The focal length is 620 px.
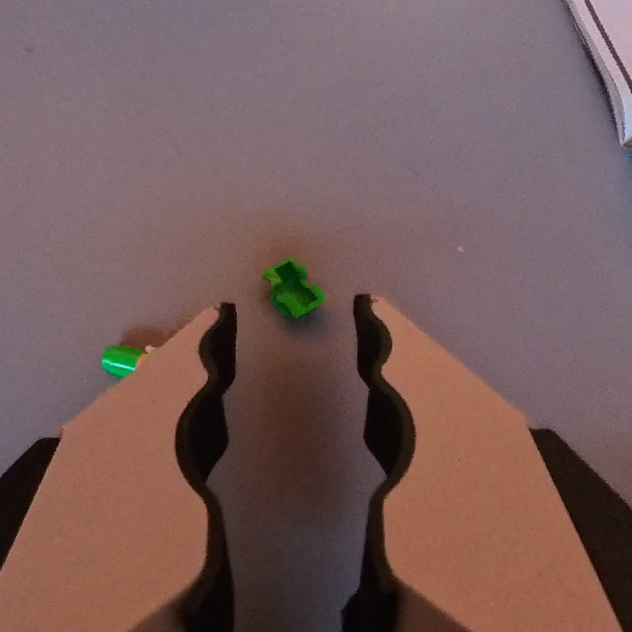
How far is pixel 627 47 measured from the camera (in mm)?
224

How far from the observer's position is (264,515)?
0.486 ft

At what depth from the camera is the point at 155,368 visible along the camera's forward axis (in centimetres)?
10.9

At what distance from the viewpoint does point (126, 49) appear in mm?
195

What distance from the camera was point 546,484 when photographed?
84 mm

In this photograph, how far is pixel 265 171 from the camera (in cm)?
18.6

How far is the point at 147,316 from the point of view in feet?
0.535

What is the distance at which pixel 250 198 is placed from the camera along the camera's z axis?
0.598 ft

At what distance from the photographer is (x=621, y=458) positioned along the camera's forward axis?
0.170m
